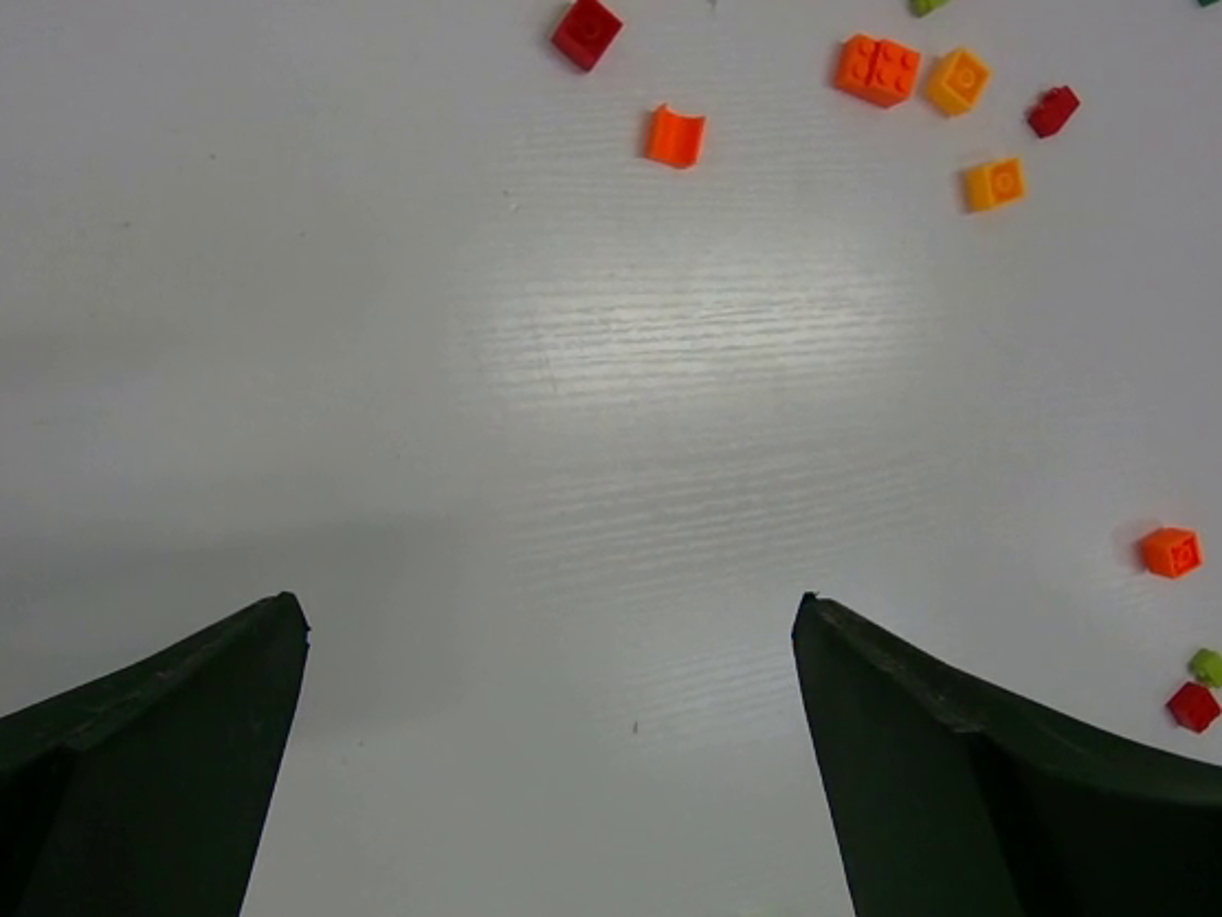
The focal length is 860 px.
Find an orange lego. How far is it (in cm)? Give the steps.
Pixel: (875, 71)
Edges: (840, 58), (912, 82)
Span in pixels = sqrt((912 - 840)^2 + (82 - 58)^2) = 76 px
Real span: about 2.7 cm
Distance = focal length * real span / span in pixels = 860 * 2.7 / 76 = 30.6 cm
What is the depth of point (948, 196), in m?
0.32
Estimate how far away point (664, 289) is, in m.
0.30
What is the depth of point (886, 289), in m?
0.32
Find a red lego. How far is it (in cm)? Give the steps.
Pixel: (1056, 104)
Edges: (1035, 128), (1072, 91)
Span in pixels = sqrt((1072 - 1035)^2 + (128 - 91)^2) = 52 px
Real span: about 2.0 cm
Distance = focal length * real span / span in pixels = 860 * 2.0 / 52 = 33.1 cm
